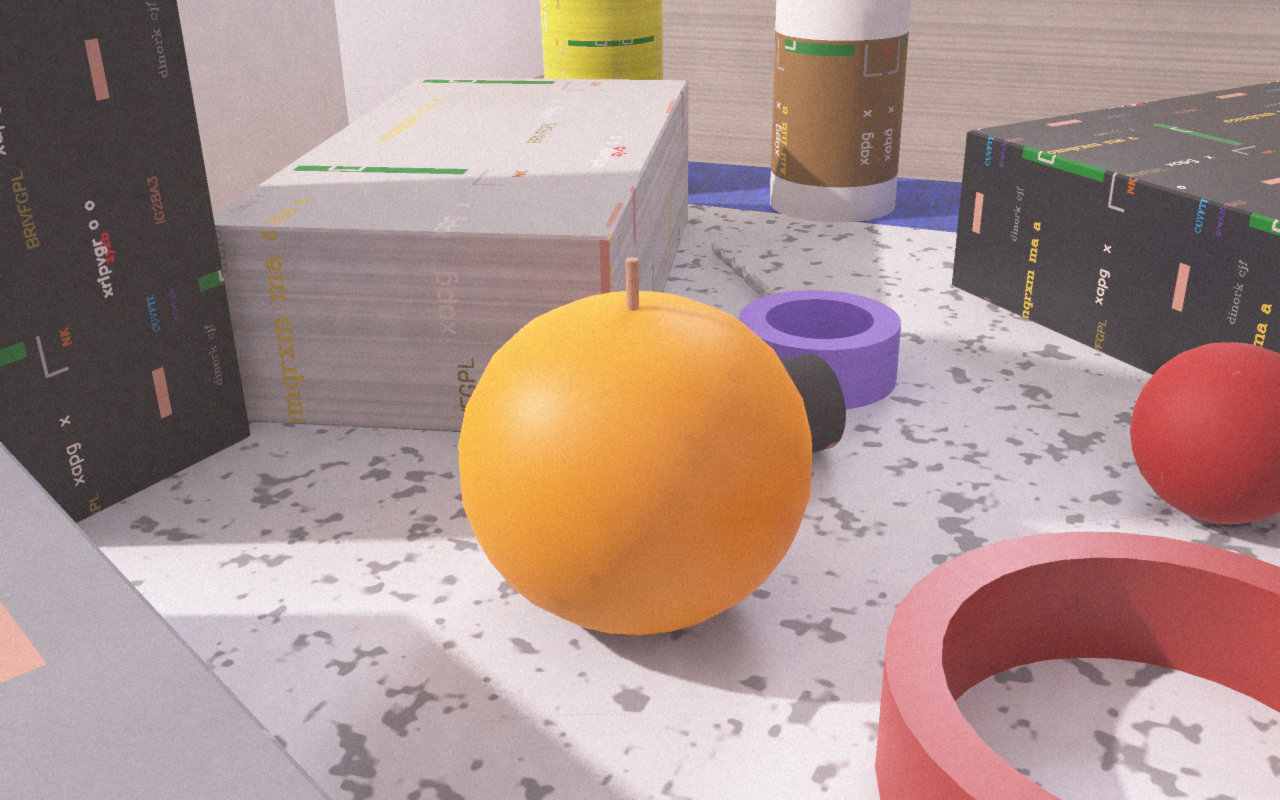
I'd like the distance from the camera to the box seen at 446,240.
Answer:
~320 millimeters
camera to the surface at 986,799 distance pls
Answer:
~182 millimeters
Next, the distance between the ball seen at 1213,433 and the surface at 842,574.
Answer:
~88 millimeters
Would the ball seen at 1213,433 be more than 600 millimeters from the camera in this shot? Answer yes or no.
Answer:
No
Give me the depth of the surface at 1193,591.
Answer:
~238 millimeters
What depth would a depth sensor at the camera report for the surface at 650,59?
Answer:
~532 millimeters
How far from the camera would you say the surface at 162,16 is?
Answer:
~291 millimeters
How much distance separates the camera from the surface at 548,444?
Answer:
~225 millimeters
